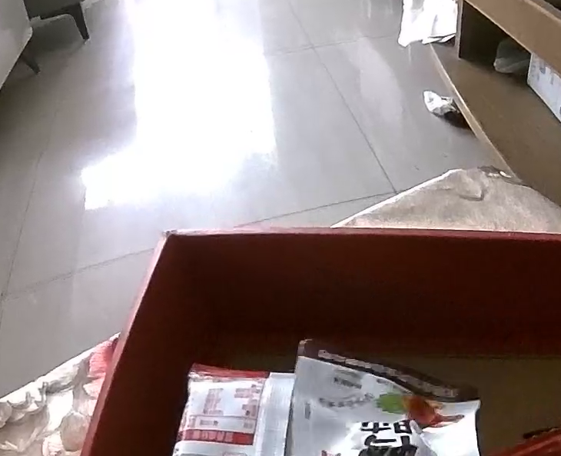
Operator: How far away does the spot at column 354, row 22 sit from the point where this was shot?
Robot: 134 centimetres, roughly.
Operator: how far away is the spot at column 198, row 28 from the camera in this shot
Robot: Somewhere near 145 centimetres.
Operator: camera to the spot at column 142, row 4 distance pls
Robot: It's 173 centimetres away.
Operator: If I'm looking through this camera, how far away is the spot at column 165, row 228?
Robot: Approximately 82 centimetres.
Operator: Which one is less deep in the scene, the spot at column 12, row 344 or the spot at column 160, row 74?
Robot: The spot at column 12, row 344, I think.
Operator: How far is the spot at column 142, row 4 from the spot at column 165, row 228?
Robot: About 120 centimetres, straight-line.
